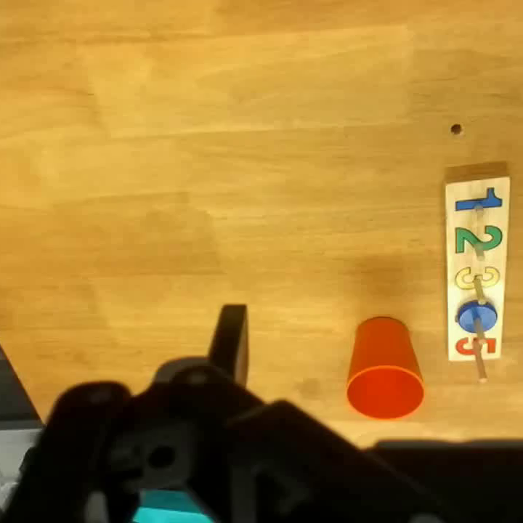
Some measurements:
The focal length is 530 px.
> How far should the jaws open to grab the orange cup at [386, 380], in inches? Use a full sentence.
The estimated width of the orange cup at [386, 380] is 2.5 inches.
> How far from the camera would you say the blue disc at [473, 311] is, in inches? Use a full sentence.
Relative to the camera, the blue disc at [473, 311] sits at a depth of 20.8 inches.
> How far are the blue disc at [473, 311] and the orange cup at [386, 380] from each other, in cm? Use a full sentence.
The Euclidean distance from the blue disc at [473, 311] to the orange cup at [386, 380] measures 11.4 centimeters.
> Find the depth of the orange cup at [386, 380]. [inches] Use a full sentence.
From the viewpoint of this photo, the orange cup at [386, 380] is 21.9 inches away.
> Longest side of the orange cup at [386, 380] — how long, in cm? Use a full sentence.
The physical length of the orange cup at [386, 380] comes to roughly 10.3 centimeters.
